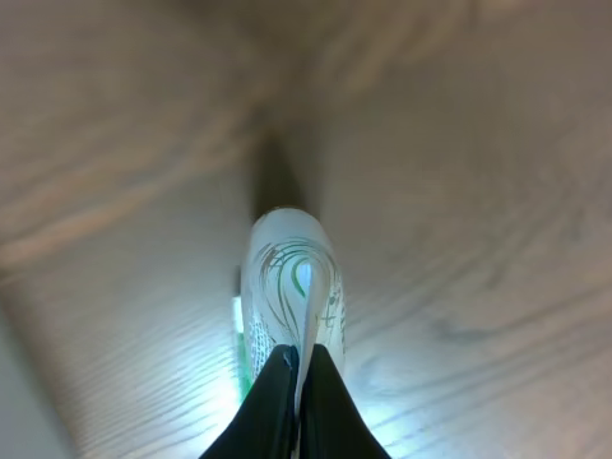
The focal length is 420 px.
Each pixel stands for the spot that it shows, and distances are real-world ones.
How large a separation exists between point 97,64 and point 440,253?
10.73 inches

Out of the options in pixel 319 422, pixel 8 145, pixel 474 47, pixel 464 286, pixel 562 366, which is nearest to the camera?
pixel 319 422

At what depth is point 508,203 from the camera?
1.027 feet

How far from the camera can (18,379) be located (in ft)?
0.879

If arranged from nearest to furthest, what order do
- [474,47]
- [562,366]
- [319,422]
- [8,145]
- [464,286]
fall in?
1. [319,422]
2. [8,145]
3. [474,47]
4. [464,286]
5. [562,366]

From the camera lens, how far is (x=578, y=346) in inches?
13.31

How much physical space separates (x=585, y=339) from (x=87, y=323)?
386 millimetres

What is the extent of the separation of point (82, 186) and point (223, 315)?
0.132 metres

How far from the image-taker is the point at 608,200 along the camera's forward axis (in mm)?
323

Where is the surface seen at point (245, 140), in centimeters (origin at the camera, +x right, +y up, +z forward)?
(-4.2, 6.1, 28.4)

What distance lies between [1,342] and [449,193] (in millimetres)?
327

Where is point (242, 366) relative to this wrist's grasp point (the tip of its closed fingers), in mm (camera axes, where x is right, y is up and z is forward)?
(-44, -67, 212)

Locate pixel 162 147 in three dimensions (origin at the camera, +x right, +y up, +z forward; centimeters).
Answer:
(-9.7, 5.6, 27.8)

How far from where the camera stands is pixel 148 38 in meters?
0.267

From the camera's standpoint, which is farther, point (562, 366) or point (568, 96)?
point (562, 366)

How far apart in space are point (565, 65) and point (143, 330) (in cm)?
36.1

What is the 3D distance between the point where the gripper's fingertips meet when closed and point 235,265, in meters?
0.206

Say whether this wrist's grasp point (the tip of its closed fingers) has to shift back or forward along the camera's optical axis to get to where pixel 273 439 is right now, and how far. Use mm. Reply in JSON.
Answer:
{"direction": "back", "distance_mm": 35}

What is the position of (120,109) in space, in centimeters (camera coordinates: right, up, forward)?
(-12.4, 8.0, 27.1)

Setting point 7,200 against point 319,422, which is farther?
point 7,200

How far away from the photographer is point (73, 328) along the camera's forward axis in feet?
0.943

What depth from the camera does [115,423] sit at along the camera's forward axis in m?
0.301

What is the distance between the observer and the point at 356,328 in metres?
0.313

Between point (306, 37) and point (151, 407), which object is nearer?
point (306, 37)

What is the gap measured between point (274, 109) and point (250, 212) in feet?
0.240

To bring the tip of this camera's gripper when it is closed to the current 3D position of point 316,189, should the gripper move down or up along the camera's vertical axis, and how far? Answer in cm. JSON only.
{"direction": "up", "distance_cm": 6.3}

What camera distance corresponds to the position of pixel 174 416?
306 millimetres
